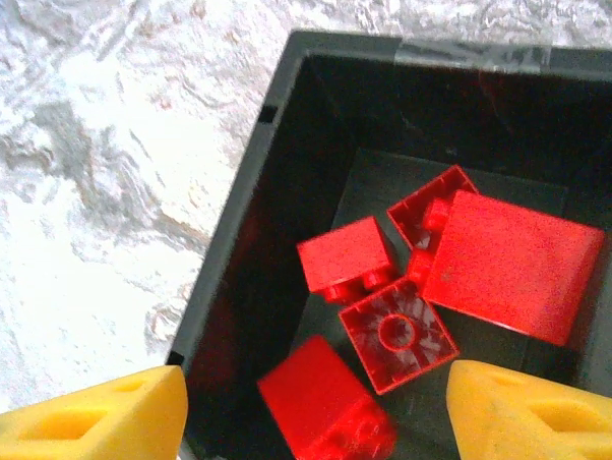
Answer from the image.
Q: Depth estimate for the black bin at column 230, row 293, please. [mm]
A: 138 mm
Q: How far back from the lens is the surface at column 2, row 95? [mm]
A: 344 mm
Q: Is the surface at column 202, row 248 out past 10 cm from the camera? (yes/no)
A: Yes
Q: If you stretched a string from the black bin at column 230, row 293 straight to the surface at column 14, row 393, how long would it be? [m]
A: 0.219 m
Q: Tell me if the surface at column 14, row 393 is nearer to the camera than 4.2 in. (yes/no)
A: No
